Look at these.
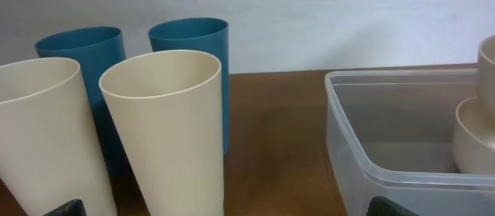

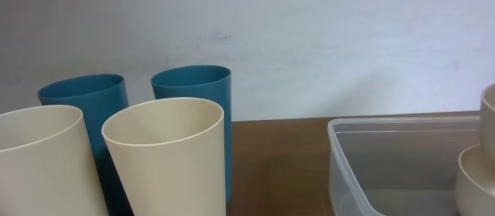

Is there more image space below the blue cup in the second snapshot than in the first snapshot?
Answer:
No
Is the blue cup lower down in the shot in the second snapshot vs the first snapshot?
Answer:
Yes
